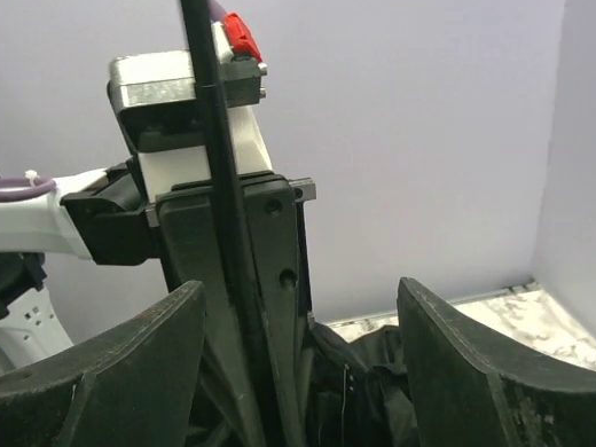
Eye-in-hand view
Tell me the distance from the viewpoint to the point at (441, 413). 9.4cm
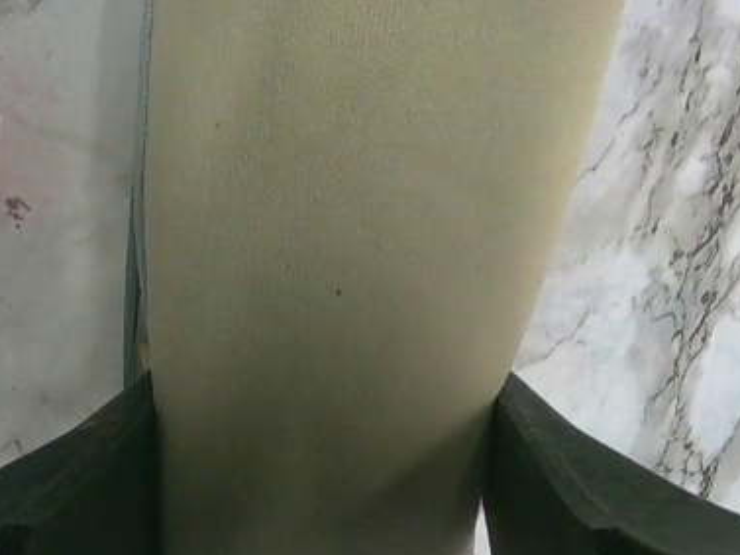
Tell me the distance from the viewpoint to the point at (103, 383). 16.5cm
